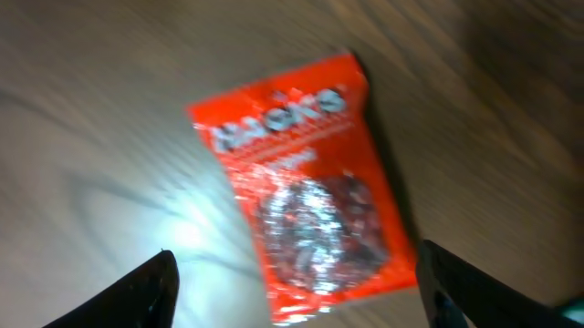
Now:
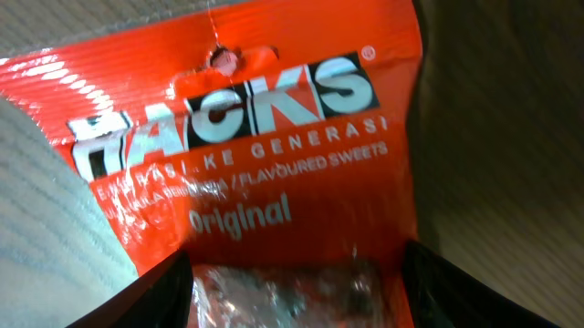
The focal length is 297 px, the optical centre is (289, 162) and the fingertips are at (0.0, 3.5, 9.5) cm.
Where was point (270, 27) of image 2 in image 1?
[295, 80]
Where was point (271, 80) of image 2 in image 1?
[297, 101]
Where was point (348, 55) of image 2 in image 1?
[329, 87]
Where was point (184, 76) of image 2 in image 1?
[259, 103]
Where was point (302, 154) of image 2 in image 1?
[316, 130]
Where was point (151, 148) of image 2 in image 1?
[249, 136]
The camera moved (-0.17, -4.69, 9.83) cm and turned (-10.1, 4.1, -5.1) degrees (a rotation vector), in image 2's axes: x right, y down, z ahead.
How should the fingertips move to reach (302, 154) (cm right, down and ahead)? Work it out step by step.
In image 1: (316, 130)
Lens distortion: small
Without the rotation = (316, 130) rotated by (10.1, -4.1, 5.1) degrees = (300, 77)
Disparity in y = 77 − 154 = -77 px
Pixels from centre = 77 − 162 = -85 px
Depth = (focal length × move down − pixels from centre × move ahead) ÷ disparity = (297 × (-4.69) − (-85) × 9.83) ÷ (-77) = (-1392.93 − (-835.55)) ÷ (-77) = -557.38 ÷ (-77) = 7.2 cm
Right of the camera = (x − centre x) × depth ÷ focal length = (302 − 289) × 7.2 ÷ 297 = 0.3 cm
Down from the camera = (y − centre y) × depth ÷ focal length = (154 − 162) × 7.2 ÷ 297 = -0.2 cm
Offset = (right, down, depth) − fingertips = (0.3, -0.2, 7.2) − (0.0, 3.5, 9.5) = (0.3, -3.7, -2.3) cm
Is that point where the fingertips would close? no
